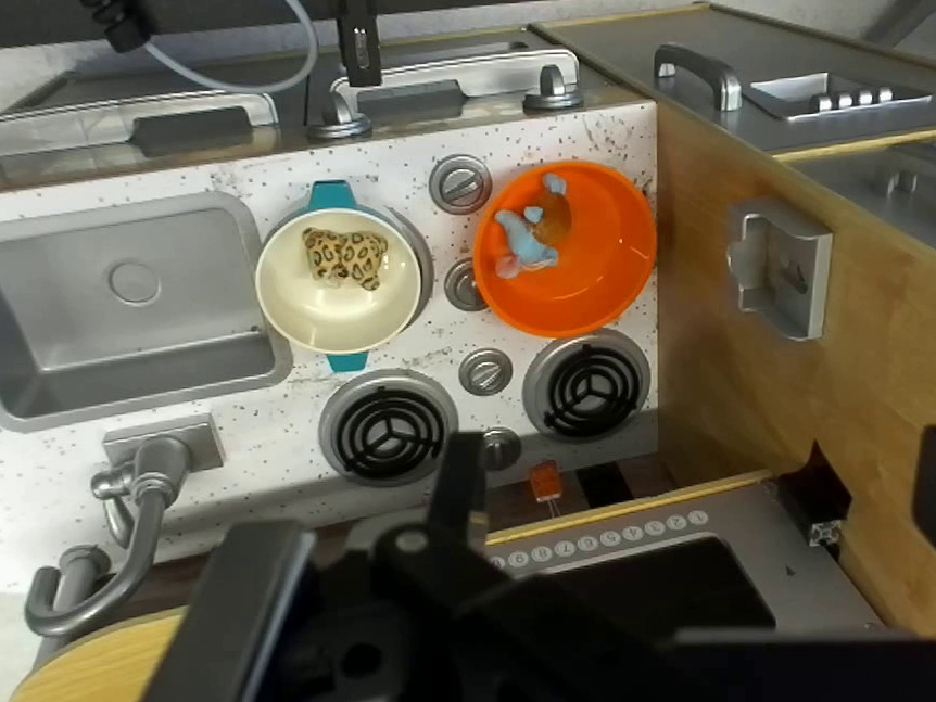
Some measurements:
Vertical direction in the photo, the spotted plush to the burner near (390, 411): down.
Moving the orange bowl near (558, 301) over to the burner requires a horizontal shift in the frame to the left.
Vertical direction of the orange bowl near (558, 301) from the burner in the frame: up
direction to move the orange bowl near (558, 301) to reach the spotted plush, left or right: left
